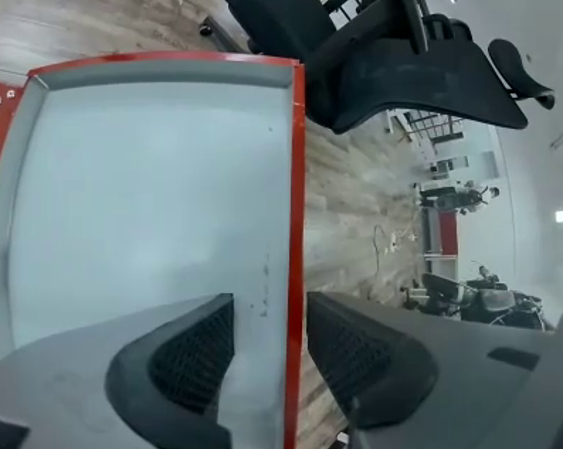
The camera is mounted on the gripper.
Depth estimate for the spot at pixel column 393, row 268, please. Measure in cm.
It's roughly 246.7 centimetres from the lens.
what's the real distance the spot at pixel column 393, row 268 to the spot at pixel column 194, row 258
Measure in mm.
approx 2803 millimetres
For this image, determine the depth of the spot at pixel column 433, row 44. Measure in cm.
About 55.0 centimetres from the camera.
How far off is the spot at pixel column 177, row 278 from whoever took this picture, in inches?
Maybe 3.4 inches.
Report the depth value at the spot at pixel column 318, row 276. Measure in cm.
Estimated at 125.8 centimetres.
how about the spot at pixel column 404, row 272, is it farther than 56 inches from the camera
yes
